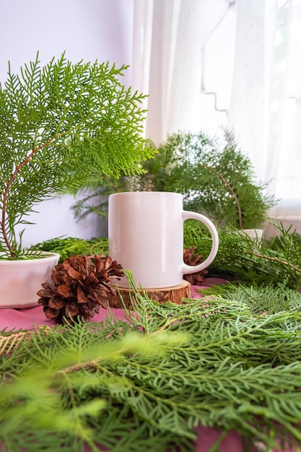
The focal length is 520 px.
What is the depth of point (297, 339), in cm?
41.8
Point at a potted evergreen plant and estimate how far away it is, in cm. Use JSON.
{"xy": [198, 180], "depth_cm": 83.9}
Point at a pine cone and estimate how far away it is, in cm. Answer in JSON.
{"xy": [79, 288], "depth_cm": 52.5}
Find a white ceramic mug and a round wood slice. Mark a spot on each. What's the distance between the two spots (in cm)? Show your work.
White ceramic mug: pixel (153, 237), depth: about 58.4 cm
Round wood slice: pixel (153, 294), depth: about 56.9 cm
Gap across the image: about 6.2 cm
Depth gap = 58.4 - 56.9 = 1.5 cm
Total distance = sqrt(gap across the image^2 + depth gap^2) = sqrt(6.2^2 + 1.5^2) = 6.4 cm
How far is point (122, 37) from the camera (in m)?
1.063
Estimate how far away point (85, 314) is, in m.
0.521
